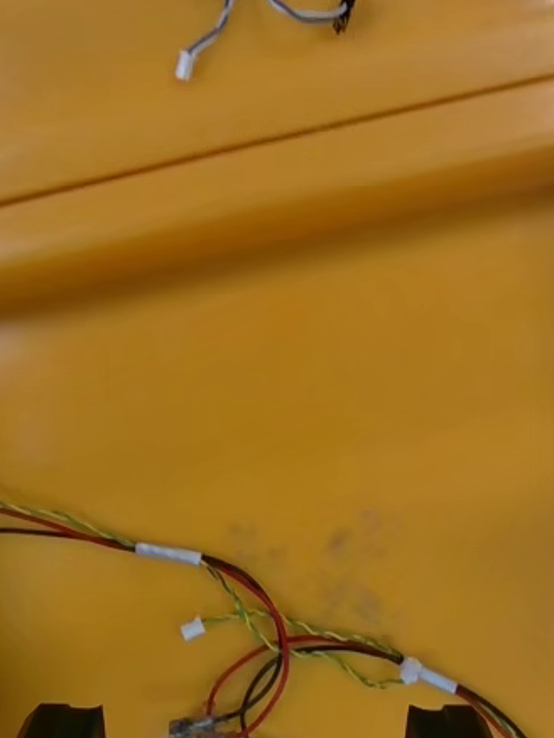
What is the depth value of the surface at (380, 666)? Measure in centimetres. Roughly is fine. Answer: About 25 cm
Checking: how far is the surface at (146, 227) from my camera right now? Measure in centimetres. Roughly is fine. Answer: About 17 cm
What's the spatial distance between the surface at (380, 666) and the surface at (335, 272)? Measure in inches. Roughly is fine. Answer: About 6 in
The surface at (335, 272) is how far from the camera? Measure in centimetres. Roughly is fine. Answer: About 23 cm
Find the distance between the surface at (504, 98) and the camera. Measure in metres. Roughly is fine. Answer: About 0.16 m
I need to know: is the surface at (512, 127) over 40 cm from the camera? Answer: No
